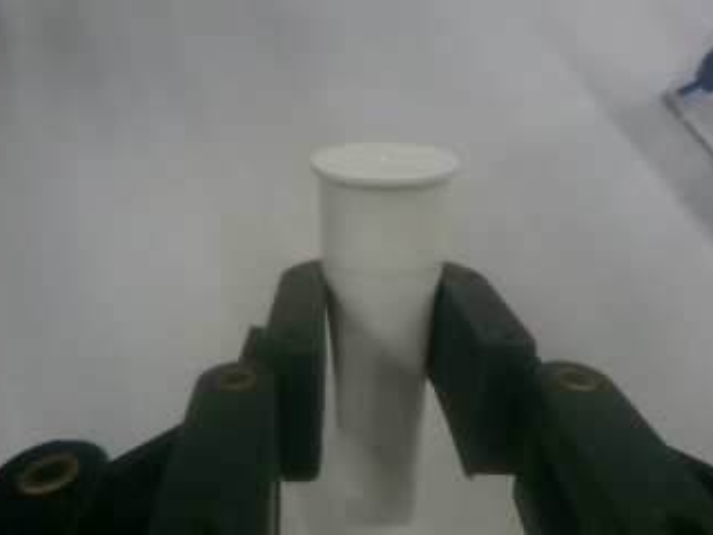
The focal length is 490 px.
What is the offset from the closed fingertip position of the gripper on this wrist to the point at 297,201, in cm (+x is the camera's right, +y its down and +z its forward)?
(-2.8, -3.3, 8.4)

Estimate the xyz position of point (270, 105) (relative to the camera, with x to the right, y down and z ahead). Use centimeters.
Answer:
(-3.9, -7.3, 21.7)

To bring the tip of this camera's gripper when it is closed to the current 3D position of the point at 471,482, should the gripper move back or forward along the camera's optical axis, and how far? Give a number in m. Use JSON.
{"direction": "forward", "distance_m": 0.045}

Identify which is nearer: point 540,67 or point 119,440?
point 119,440

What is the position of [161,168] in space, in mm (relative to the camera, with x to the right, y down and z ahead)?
(-83, -42, 202)

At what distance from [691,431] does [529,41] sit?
0.180 m

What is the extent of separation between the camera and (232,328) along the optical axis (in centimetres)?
17.5

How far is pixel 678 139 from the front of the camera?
0.702 feet

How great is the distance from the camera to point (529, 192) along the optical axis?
0.662 ft

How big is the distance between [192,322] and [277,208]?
5.6 centimetres

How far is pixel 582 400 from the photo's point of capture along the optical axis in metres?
0.066

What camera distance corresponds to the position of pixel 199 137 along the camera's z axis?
0.209 meters

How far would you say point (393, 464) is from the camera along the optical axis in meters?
0.092

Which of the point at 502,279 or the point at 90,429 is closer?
the point at 90,429

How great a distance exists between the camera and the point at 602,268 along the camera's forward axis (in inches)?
7.43

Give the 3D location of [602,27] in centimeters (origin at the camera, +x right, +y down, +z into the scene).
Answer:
(12.0, -11.7, 24.0)

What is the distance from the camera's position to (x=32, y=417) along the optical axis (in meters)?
0.161

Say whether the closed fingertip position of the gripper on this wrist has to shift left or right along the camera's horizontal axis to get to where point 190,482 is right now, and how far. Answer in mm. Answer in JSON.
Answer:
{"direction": "left", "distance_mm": 21}

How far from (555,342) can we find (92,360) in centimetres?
16.6

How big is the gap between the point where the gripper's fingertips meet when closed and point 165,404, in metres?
0.096

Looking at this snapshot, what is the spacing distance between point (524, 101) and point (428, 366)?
170mm

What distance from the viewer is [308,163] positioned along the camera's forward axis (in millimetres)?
205

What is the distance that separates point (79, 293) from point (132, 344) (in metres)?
0.031

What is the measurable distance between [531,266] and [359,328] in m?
0.126

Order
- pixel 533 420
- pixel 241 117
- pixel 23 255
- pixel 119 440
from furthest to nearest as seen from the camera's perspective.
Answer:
pixel 241 117
pixel 23 255
pixel 119 440
pixel 533 420

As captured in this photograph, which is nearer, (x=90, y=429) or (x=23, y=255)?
(x=90, y=429)

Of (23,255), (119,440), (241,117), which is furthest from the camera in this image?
(241,117)
